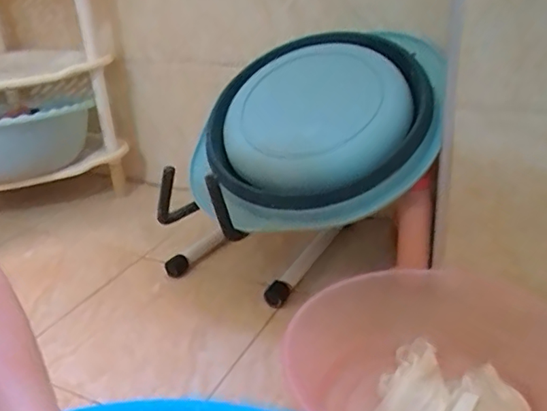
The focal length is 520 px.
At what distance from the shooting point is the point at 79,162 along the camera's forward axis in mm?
1155

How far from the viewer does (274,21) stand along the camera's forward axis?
92.0 centimetres

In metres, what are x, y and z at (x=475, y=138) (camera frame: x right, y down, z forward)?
(0.269, -0.089, 0.697)

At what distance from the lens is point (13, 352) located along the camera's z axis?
27.1 cm

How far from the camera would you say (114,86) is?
1176 millimetres

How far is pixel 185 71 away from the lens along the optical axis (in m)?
1.056

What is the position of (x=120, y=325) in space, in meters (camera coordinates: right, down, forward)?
(-0.230, 0.180, 0.781)

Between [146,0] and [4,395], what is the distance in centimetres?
95.0

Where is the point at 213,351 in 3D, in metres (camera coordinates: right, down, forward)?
(-0.081, 0.198, 0.709)

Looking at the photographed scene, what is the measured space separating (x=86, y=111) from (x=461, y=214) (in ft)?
2.605

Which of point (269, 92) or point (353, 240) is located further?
point (353, 240)

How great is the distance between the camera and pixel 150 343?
73.7 cm

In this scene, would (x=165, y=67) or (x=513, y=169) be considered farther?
(x=165, y=67)

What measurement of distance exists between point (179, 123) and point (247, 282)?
0.435 m

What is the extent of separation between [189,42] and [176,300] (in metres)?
0.515

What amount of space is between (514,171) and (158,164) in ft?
2.566

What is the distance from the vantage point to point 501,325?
0.663 m

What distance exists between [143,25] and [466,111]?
27.32 inches

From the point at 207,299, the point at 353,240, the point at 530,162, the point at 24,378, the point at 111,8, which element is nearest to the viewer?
the point at 24,378

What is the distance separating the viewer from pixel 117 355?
73.4 centimetres

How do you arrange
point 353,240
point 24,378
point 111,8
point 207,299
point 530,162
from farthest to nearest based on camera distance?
point 111,8 → point 353,240 → point 207,299 → point 530,162 → point 24,378

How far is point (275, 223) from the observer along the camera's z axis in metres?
0.712
